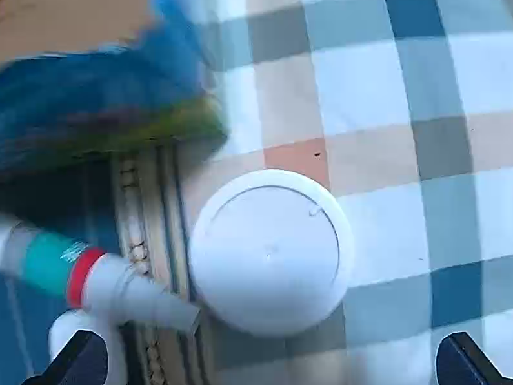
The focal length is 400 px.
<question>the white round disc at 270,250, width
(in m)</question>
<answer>The white round disc at 270,250: about 0.078m.</answer>
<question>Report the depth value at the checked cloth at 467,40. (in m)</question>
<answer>I'd estimate 0.173m.</answer>
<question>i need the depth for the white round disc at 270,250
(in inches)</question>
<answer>Maybe 7.3in.</answer>
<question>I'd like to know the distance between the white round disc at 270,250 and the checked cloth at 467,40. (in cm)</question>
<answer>Approximately 14.9cm.</answer>
